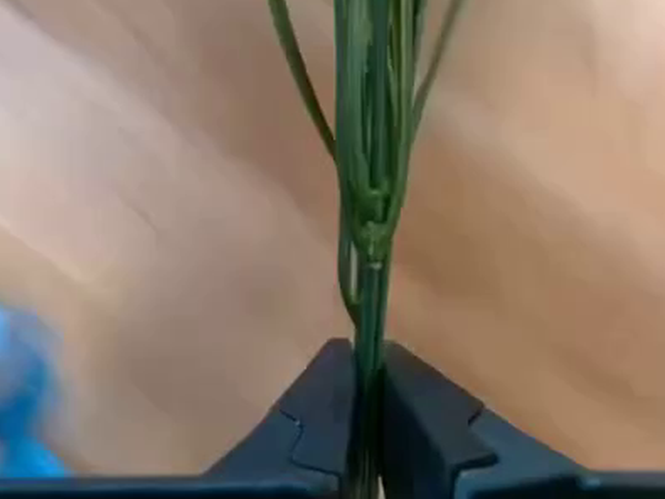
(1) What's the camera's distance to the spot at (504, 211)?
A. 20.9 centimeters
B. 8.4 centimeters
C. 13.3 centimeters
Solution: C. 13.3 centimeters
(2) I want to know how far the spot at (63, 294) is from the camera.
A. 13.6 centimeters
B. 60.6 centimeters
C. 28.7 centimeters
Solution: A. 13.6 centimeters
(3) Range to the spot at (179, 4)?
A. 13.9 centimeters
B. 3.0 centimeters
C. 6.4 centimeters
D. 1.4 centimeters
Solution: A. 13.9 centimeters
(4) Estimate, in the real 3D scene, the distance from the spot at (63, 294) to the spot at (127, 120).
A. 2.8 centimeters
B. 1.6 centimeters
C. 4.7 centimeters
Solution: C. 4.7 centimeters
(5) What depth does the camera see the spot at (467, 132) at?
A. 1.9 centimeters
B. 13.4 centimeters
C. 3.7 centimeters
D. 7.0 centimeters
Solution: B. 13.4 centimeters
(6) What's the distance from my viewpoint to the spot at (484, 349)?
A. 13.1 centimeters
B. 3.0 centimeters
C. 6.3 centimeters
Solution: A. 13.1 centimeters
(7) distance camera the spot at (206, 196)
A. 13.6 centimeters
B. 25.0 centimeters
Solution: A. 13.6 centimeters
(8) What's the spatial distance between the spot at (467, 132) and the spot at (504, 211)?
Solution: 2.1 centimeters
